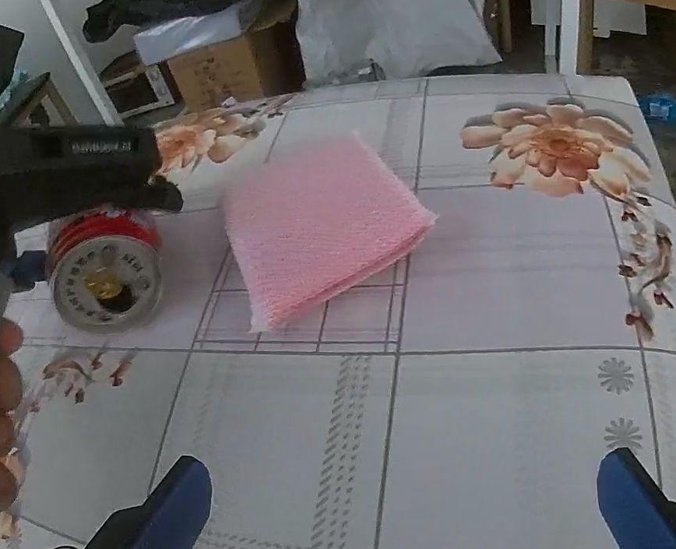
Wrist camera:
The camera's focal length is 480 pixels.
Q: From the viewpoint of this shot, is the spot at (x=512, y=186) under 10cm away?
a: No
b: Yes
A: a
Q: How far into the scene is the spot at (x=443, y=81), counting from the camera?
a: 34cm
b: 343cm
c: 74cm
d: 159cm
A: a
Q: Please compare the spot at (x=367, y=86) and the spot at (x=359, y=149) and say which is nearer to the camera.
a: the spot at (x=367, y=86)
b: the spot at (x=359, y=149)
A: b
